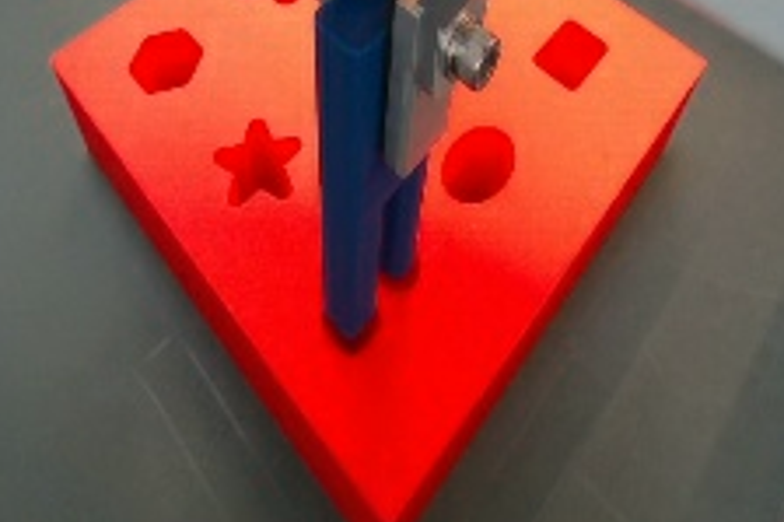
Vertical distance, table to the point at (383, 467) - 1.9 inches.
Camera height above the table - 8.9 inches.
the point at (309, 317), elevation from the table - 1.9 inches.
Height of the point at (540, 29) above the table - 1.9 inches.
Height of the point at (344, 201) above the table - 4.6 inches.
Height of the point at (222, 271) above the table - 1.9 inches.
